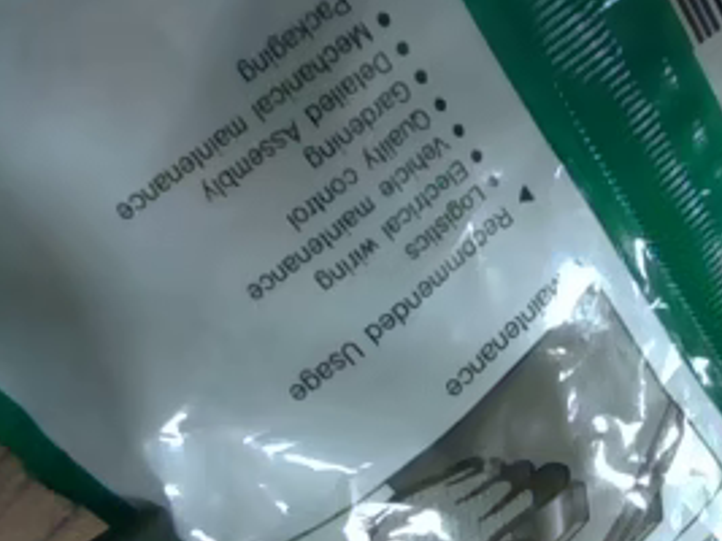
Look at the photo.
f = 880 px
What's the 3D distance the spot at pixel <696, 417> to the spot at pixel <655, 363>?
Roughly 1.2 cm
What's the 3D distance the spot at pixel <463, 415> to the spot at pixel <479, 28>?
Roughly 4.4 cm
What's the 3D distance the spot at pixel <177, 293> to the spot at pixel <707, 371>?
Roughly 6.9 cm
